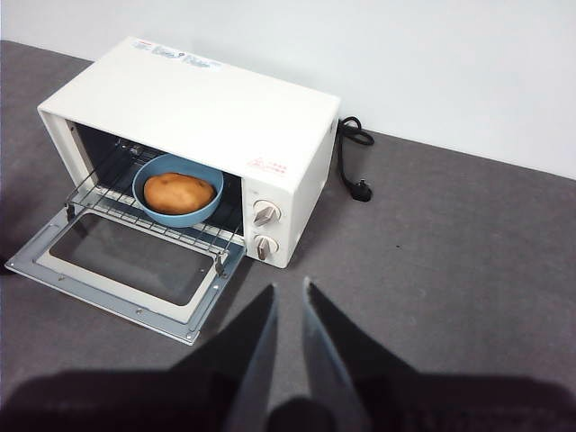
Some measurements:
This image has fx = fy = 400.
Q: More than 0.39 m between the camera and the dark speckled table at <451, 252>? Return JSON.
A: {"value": true}
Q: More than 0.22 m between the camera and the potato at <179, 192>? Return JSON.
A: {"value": true}
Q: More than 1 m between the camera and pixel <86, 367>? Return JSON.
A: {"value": false}
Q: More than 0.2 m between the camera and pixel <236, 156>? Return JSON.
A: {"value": true}
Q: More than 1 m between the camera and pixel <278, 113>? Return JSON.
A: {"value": false}
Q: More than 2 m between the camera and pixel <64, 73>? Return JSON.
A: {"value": false}
